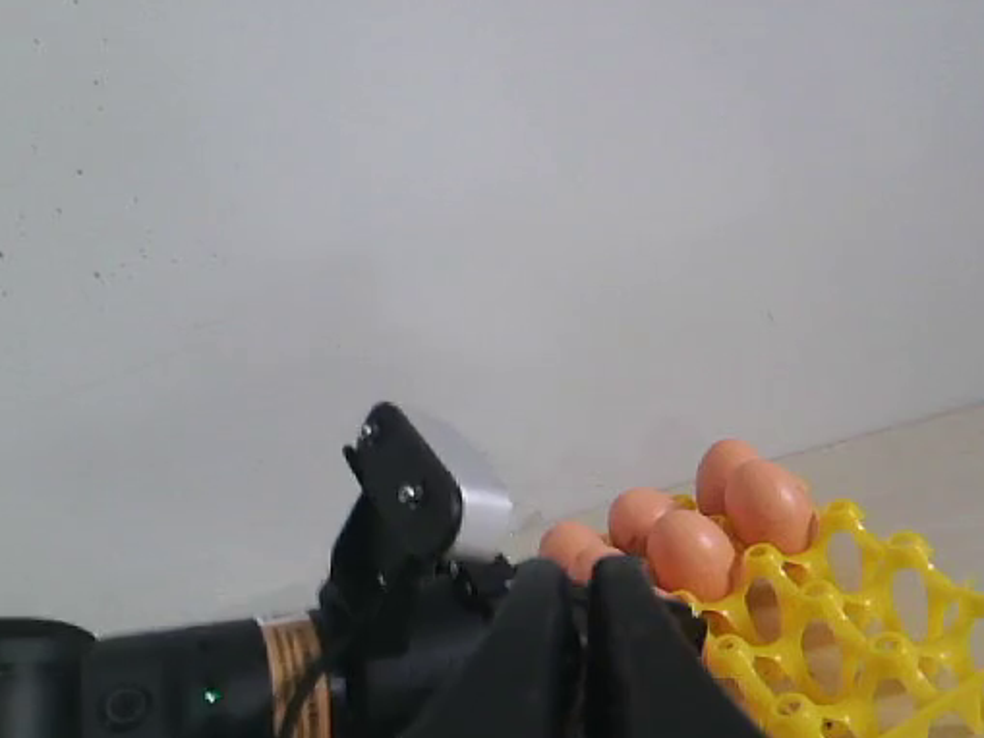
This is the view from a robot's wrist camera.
width of the brown egg at pixel (x=689, y=549)?
(a) 1.6 inches (b) 0.8 inches
a
How far away does the brown egg at pixel (x=689, y=549) sit from the point where this was shot?
(a) 68.9 inches (b) 137.2 inches (c) 17.4 inches (d) 34.6 inches
c
